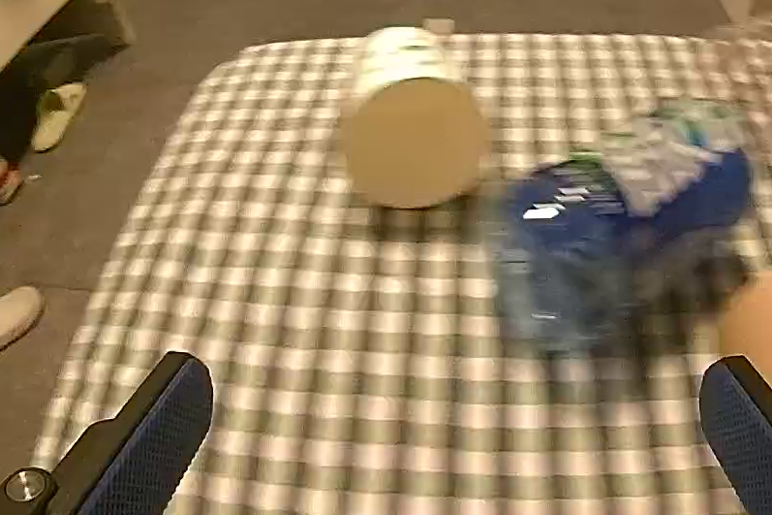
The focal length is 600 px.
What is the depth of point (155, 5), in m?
1.67
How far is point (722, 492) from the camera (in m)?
0.18
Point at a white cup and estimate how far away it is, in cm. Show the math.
Position in the image: (415, 133)
Edges: (340, 151), (472, 88)
Span in pixels = √((472 − 340)² + (151 − 88)²) = 146 px
Real span ≈ 6.6 cm
Distance from the camera = focal length × real span / span in pixels = 600 × 6.6 / 146 = 27.1 cm
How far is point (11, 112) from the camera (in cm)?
131.7
